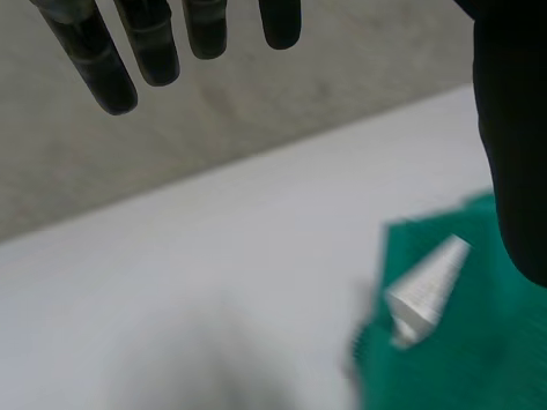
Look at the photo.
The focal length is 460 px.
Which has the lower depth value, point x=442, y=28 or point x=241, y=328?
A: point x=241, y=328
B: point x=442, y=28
A
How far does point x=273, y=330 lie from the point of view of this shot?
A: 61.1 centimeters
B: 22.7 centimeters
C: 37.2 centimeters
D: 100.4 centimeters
C
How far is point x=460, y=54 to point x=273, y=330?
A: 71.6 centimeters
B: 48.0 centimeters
A
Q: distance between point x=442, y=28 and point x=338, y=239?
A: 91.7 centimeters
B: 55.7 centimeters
B
